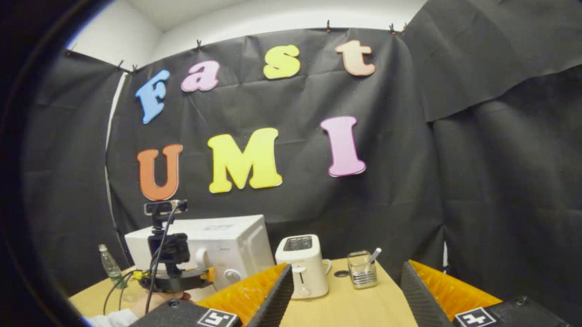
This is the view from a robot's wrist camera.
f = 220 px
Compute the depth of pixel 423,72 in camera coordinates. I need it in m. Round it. 0.86 metres
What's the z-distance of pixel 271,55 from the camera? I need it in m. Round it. 1.08 metres
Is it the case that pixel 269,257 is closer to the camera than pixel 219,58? yep
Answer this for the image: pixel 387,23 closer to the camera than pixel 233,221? nope
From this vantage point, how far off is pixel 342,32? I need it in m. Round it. 1.08 metres
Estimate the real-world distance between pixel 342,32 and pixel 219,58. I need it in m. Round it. 0.75 metres
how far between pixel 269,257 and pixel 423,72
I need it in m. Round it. 1.18 metres
